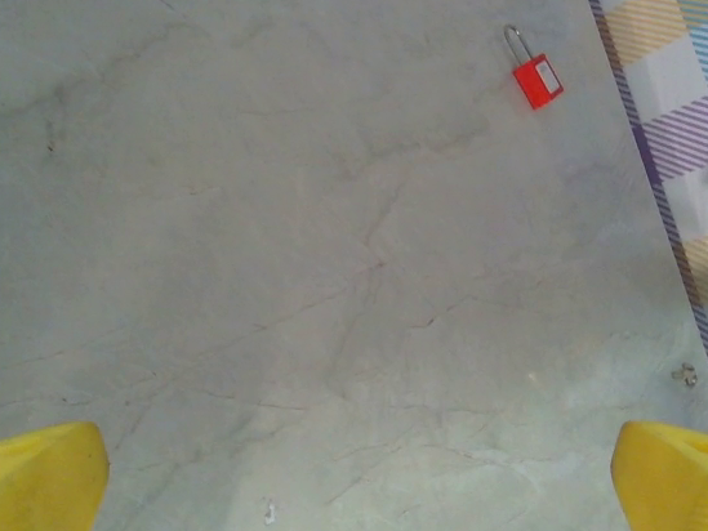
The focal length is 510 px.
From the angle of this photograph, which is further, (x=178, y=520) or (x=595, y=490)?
(x=595, y=490)

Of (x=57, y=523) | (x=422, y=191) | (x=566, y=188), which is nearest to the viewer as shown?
(x=57, y=523)

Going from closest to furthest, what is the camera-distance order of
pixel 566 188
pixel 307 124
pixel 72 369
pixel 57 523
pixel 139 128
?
pixel 57 523
pixel 72 369
pixel 139 128
pixel 307 124
pixel 566 188

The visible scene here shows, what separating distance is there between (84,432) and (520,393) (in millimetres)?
350

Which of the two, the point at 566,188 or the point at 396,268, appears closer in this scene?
the point at 396,268

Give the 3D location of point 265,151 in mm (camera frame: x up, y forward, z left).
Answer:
(68, 302, 53)

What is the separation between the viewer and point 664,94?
0.685 meters

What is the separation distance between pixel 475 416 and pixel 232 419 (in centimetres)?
17.6

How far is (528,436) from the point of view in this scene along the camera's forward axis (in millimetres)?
377

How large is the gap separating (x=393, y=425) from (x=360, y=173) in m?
0.165

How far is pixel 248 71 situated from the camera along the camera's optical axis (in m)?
0.310

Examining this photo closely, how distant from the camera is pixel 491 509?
1.109 feet

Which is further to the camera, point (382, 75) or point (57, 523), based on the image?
point (382, 75)

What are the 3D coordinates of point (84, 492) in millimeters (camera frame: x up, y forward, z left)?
(-40, 88, 47)

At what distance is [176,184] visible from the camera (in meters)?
0.264

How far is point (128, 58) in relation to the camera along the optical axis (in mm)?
266

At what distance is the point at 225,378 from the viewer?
25.4 cm

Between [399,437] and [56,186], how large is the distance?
230mm

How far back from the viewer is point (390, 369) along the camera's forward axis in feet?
1.040

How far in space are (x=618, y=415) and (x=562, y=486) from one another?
0.113 meters

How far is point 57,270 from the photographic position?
0.222 meters

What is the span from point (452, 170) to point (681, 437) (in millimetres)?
338

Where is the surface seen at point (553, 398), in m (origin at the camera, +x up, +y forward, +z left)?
(-0.107, 0.407, -0.161)
